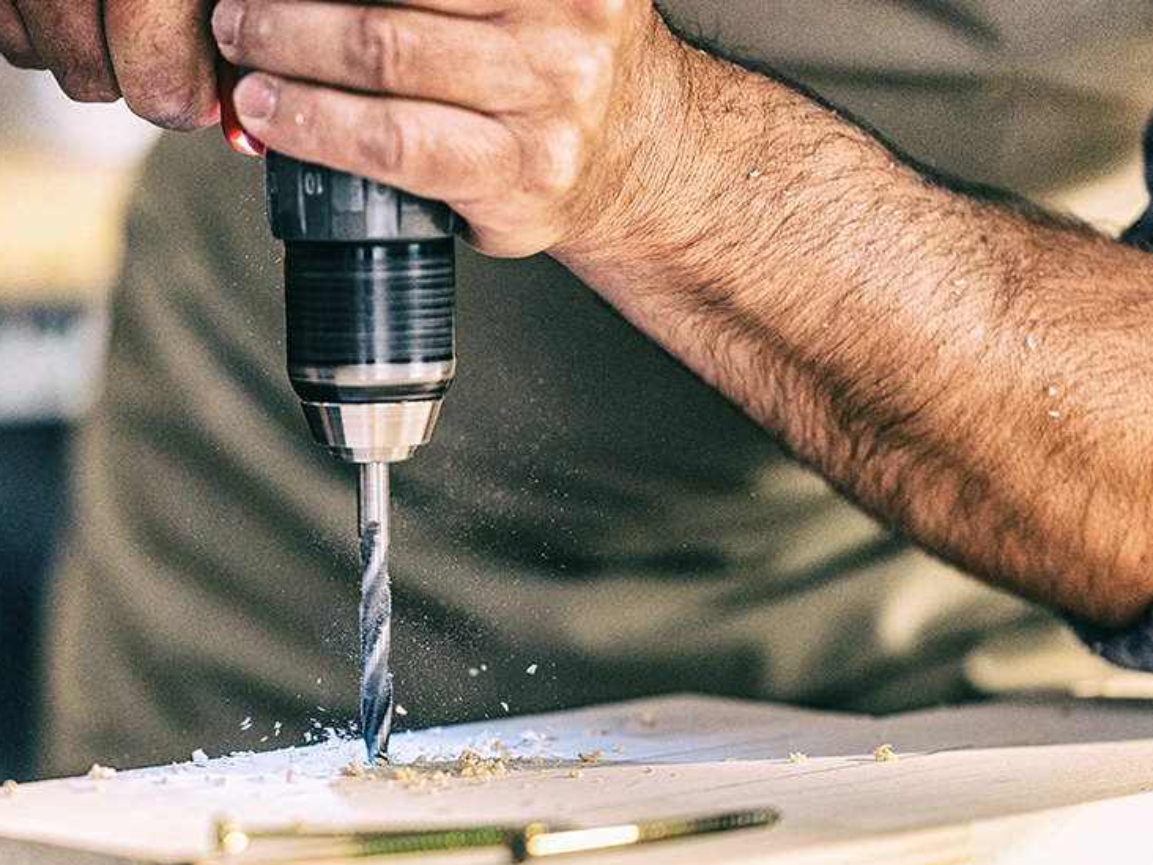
How far apart are the drill bit at <375, 610> and the power drill at <366, 345> in real space, point to point?
A: 0.06 m
B: 0.08 m
C: 0.12 m
B
How far into the scene is the power drill, counting from the camera?
A: 0.44 m
B: 0.90 m
C: 0.63 m
C
How far away does the drill bit sit from the point where this was shot?
A: 0.34 m
B: 0.68 m
B
